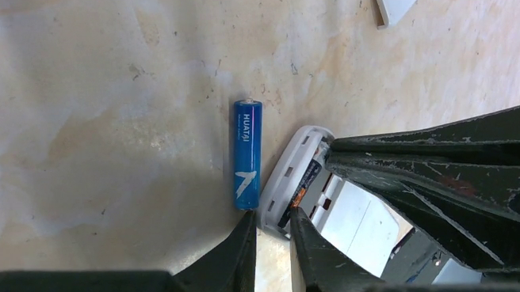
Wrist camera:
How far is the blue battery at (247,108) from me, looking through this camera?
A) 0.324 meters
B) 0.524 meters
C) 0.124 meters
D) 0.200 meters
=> C
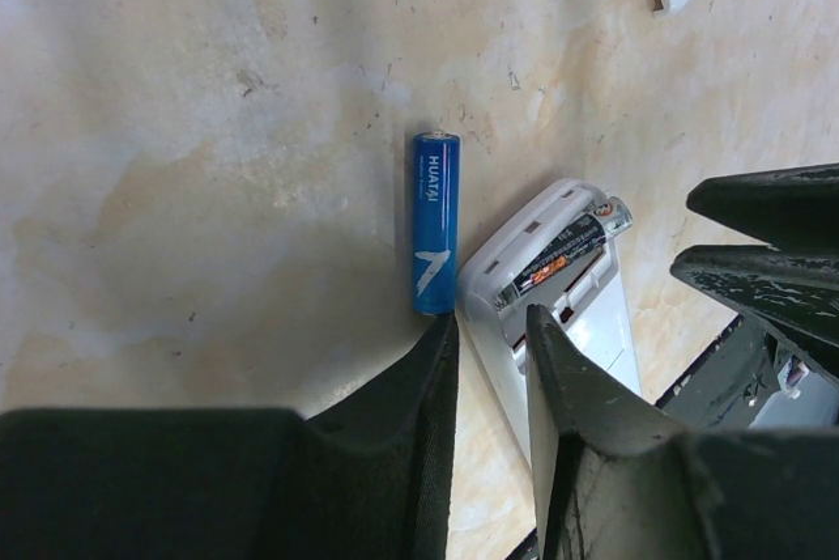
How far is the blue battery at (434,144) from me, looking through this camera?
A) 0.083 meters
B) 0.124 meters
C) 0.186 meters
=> B
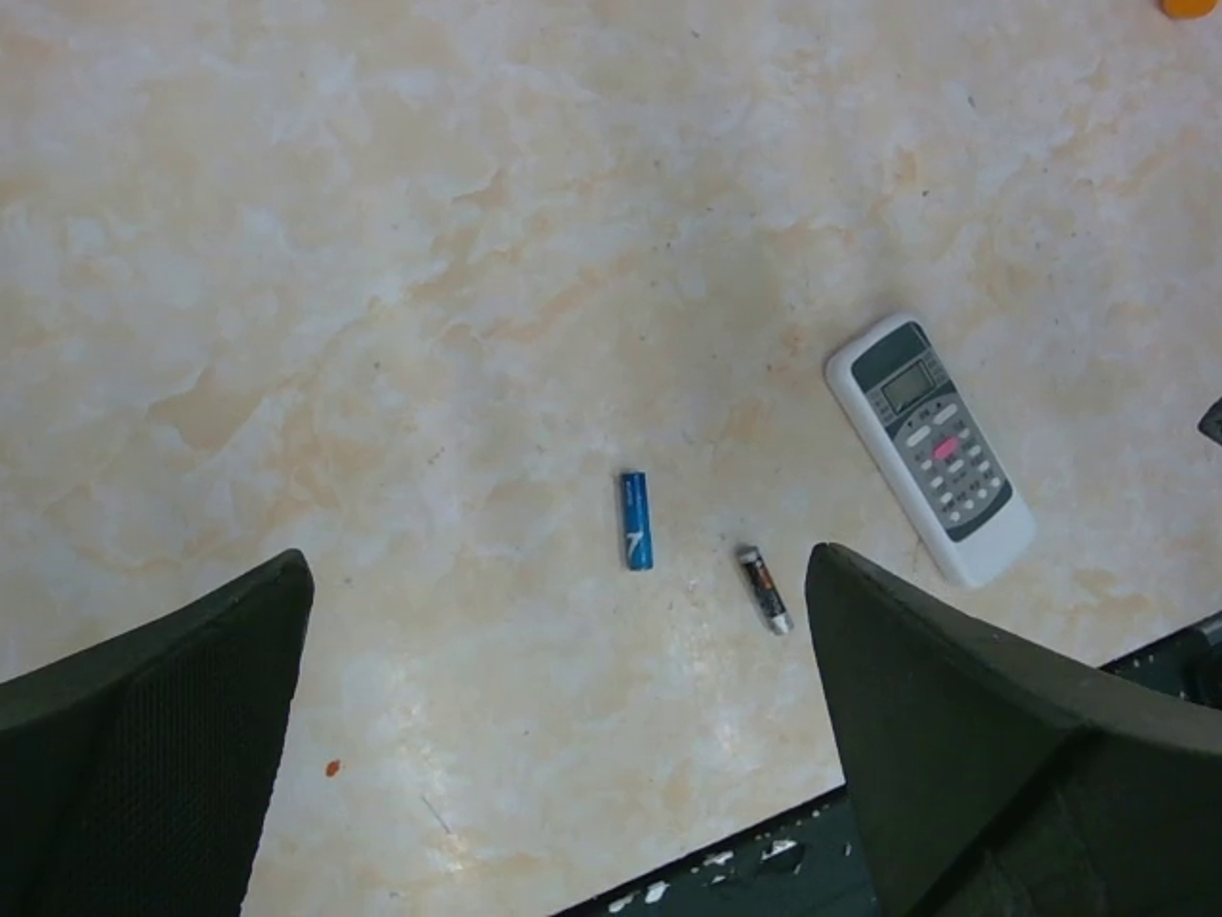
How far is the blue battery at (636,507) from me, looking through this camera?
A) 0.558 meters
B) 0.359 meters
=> B
